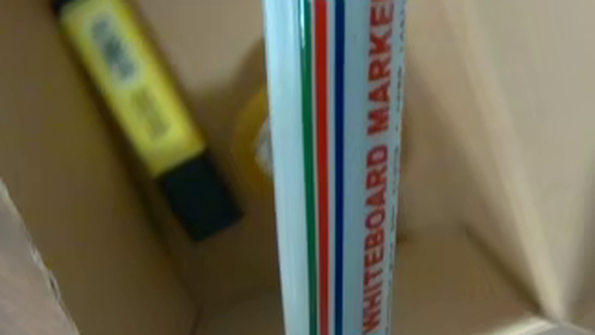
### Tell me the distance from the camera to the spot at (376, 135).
Approx. 6.6 centimetres.

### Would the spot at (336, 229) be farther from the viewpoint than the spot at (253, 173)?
No.

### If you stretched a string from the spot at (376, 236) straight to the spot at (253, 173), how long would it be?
Approx. 19.5 centimetres.

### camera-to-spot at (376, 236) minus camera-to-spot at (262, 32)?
Approx. -18.8 centimetres.

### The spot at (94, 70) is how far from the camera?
Approx. 24.7 centimetres.

